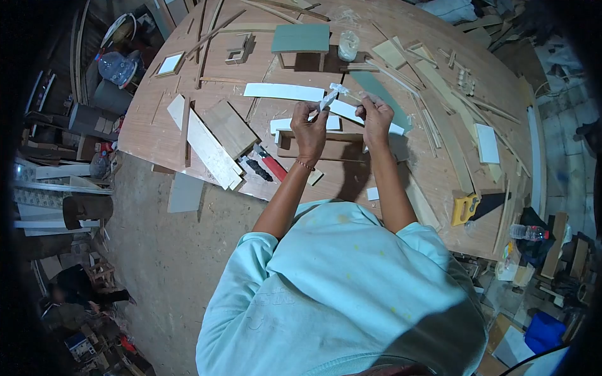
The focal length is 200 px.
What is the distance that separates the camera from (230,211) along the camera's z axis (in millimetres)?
1368

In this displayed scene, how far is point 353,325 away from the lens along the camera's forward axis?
0.16 m

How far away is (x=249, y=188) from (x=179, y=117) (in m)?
0.40

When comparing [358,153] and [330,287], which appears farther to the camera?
[358,153]

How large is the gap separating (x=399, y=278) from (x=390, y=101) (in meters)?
0.56

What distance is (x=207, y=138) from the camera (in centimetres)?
57.8

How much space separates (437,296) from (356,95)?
370mm

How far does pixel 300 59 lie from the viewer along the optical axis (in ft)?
1.94

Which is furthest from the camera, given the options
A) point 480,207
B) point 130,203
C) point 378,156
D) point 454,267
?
point 130,203

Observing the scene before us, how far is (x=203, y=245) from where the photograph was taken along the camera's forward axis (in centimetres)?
136.3

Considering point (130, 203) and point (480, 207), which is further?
point (130, 203)

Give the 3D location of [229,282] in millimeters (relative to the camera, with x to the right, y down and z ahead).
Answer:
(-98, 126, 226)

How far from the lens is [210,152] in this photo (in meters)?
0.57

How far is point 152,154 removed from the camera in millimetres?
634

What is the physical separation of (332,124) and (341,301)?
1.559ft

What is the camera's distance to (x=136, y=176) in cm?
147.3

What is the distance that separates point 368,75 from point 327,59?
155mm

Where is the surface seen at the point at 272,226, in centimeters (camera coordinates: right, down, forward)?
(-5.3, 7.1, 34.9)

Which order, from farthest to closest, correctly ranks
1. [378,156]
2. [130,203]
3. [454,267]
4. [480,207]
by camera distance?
[130,203], [480,207], [378,156], [454,267]

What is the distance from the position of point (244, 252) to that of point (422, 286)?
0.842 ft

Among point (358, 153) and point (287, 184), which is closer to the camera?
point (287, 184)

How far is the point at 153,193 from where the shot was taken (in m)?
1.47

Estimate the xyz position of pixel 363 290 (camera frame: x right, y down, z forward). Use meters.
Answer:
(0.073, 0.121, 0.198)
